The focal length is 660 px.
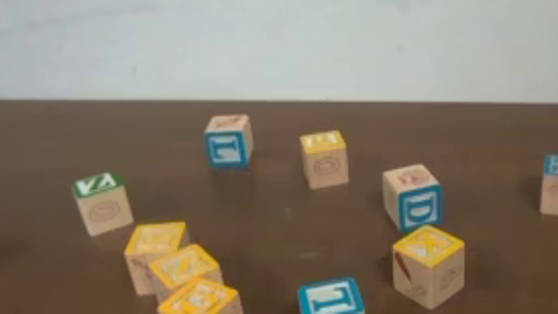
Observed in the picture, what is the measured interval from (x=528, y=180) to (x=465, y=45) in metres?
0.166

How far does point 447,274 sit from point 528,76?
0.974 ft

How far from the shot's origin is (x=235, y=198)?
503 mm

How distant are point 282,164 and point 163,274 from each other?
0.624 ft

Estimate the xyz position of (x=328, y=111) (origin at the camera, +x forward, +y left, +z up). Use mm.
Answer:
(629, -49, 43)

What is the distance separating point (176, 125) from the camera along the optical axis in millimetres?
640

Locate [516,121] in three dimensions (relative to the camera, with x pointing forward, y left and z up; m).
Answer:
(0.563, -0.211, 0.032)

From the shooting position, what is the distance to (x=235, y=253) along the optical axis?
0.439 metres

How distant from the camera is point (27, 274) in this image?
45.1 centimetres

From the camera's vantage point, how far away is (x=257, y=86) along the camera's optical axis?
66.6 centimetres

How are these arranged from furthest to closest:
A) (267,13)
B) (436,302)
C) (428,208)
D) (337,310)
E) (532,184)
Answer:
1. (267,13)
2. (532,184)
3. (428,208)
4. (436,302)
5. (337,310)

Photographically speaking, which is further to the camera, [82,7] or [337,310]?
[82,7]

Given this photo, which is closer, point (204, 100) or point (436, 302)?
point (436, 302)

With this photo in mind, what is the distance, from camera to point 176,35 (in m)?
0.663

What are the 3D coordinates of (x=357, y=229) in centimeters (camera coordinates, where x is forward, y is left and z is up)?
(44.3, -5.4, -4.9)

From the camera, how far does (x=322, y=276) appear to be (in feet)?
1.321

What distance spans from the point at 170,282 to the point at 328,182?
169mm

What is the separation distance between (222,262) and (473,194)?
0.182m

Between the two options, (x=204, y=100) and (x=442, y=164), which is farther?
(x=204, y=100)

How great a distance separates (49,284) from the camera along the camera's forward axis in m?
0.438

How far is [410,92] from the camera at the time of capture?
623 millimetres

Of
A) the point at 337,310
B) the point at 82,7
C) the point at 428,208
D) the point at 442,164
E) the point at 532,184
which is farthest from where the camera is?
the point at 82,7

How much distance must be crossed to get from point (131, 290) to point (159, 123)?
0.258 m
